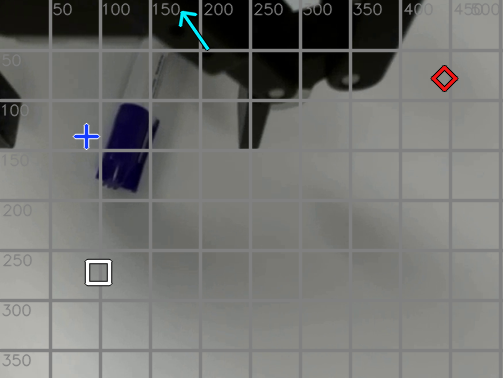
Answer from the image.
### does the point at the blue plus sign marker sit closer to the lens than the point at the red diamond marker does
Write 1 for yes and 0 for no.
1

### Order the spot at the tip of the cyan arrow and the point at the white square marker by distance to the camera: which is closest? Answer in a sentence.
That's the spot at the tip of the cyan arrow.

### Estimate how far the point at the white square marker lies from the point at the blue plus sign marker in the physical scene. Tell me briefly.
Roughly 6.3 centimetres in a straight line.

